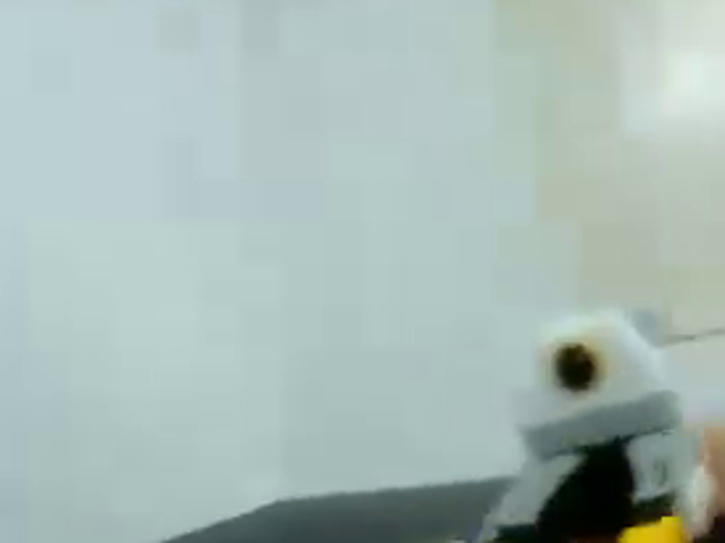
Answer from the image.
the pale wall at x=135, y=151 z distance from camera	0.757 m
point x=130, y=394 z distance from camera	0.671 m
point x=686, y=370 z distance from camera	0.611 m
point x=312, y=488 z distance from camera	0.829 m
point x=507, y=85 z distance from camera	0.772 m
